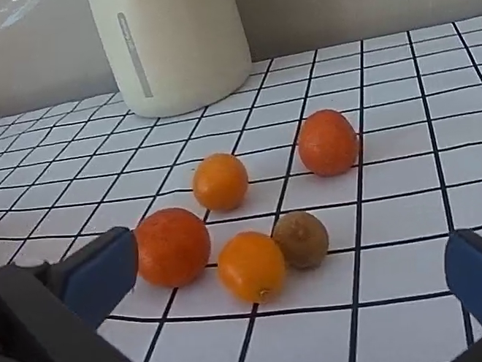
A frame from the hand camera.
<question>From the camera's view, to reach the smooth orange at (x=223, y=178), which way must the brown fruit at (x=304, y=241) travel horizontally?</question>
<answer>left</answer>
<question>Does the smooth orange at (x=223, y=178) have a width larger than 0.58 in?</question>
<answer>yes</answer>
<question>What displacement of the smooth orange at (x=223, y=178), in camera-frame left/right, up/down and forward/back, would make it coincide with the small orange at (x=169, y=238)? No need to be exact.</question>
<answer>1 in to the left, 1 in down, 2 in back</answer>
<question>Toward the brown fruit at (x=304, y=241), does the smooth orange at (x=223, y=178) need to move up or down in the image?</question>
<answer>down</answer>
